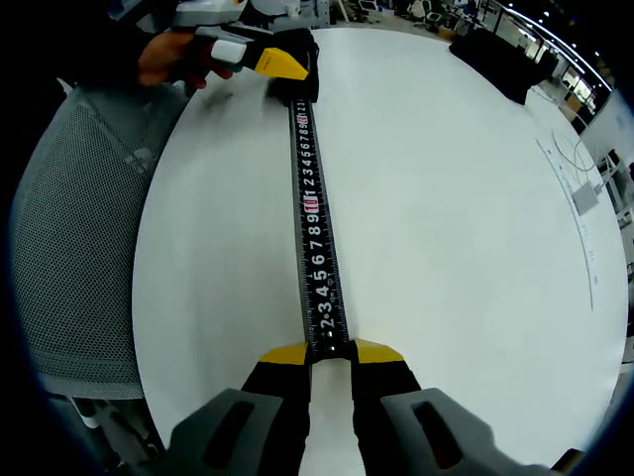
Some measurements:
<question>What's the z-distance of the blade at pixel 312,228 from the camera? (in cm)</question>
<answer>13.7 cm</answer>
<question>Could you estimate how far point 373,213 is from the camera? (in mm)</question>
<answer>151 mm</answer>
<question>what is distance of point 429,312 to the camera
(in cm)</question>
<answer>12.7 cm</answer>
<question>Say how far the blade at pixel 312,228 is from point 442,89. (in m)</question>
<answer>0.289 m</answer>
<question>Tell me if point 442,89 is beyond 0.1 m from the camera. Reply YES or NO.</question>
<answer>YES</answer>
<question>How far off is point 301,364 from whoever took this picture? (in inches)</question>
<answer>3.1 in</answer>
